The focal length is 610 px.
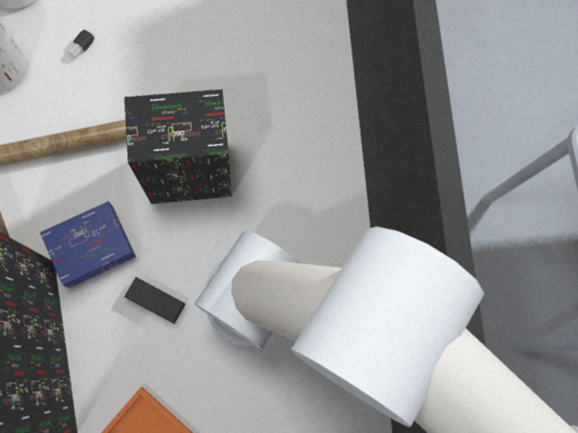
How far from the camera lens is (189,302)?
710 mm

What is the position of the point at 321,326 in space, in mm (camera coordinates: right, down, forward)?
(18, 63, 351)

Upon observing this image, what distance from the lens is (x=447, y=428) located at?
35.5cm

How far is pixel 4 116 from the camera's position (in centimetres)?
74.6

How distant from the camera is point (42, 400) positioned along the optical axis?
22.59 inches

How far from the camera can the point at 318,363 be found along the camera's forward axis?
33.5cm

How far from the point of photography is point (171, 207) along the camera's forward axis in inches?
28.92

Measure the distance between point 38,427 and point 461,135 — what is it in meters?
1.369

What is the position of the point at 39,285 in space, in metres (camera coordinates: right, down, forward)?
(-0.260, 0.072, 0.631)

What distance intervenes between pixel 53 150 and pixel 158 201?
0.453 feet

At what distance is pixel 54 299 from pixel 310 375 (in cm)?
30.0

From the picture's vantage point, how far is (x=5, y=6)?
0.770 meters

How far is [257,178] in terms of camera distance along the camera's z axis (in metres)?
0.751

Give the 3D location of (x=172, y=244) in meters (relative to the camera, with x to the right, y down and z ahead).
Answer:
(-0.138, 0.034, 0.724)

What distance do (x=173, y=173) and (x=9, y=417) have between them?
0.893 ft

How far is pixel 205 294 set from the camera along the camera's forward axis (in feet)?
1.943

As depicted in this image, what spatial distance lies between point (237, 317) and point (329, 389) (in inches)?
7.44
